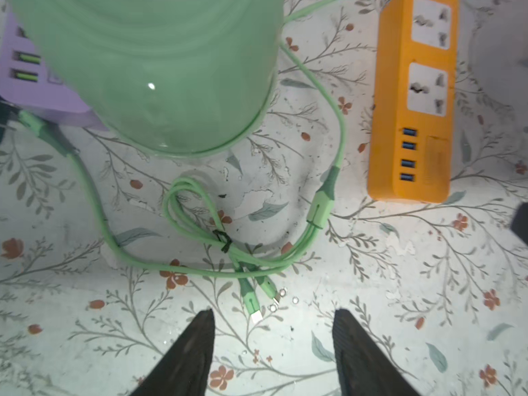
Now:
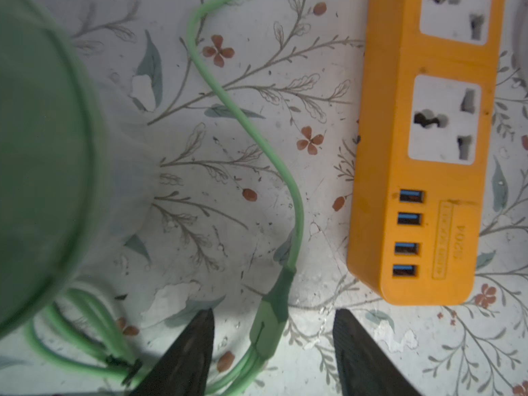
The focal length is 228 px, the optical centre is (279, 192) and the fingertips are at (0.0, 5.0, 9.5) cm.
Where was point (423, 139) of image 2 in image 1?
[415, 99]
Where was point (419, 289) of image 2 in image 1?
[416, 189]
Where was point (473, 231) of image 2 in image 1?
[447, 158]
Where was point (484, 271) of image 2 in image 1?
[458, 204]
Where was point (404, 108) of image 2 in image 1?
[404, 80]
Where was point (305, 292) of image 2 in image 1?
[340, 205]
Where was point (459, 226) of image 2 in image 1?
[438, 153]
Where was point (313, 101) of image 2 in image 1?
[345, 81]
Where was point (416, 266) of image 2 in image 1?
[414, 175]
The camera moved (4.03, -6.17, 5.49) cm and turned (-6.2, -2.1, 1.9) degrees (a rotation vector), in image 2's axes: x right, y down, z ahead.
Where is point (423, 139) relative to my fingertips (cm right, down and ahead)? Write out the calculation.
In image 1: (415, 99)
Lens distortion: small
Without the rotation = (415, 99) rotated by (6.2, 2.1, -1.9) degrees = (431, 61)
Shift in y = 61 - 139 = -78 px
Pixels from centre = 61 - 192 = -131 px
Depth = (focal length · move down - pixels from centre · move ahead) / shift = (228 · (-6.17) - (-131) · 5.49) / (-78) = (-1406.76 - (-719.19)) / (-78) = -687.57 / (-78) = 8.8 cm
Right of the camera ≈ 5.7 cm
Down from the camera ≈ -1.9 cm
From the fingertips = (right, down, depth) - fingertips = (5.7, -1.9, 8.8) - (0.0, 5.0, 9.5) = (5.7, -6.9, -0.7) cm
Would the fingertips close on that exact spot? no
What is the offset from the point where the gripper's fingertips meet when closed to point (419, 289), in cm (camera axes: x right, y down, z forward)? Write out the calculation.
In image 1: (416, 189)
Lens distortion: small
Without the rotation = (416, 189) rotated by (6.2, 2.1, -1.9) degrees = (428, 159)
Shift in y = 159 - 289 = -130 px
Pixels from centre = 159 - 192 = -33 px
Depth = (focal length · move down - pixels from centre · move ahead) / shift = (228 · (-6.17) - (-33) · 5.49) / (-130) = (-1406.76 - (-181.17)) / (-130) = -1225.59 / (-130) = 9.4 cm
Right of the camera ≈ 5.8 cm
Down from the camera ≈ 3.8 cm
From the fingertips = (right, down, depth) - fingertips = (5.8, 3.8, 9.4) - (0.0, 5.0, 9.5) = (5.8, -1.2, -0.1) cm
Would the fingertips close on that exact spot? no
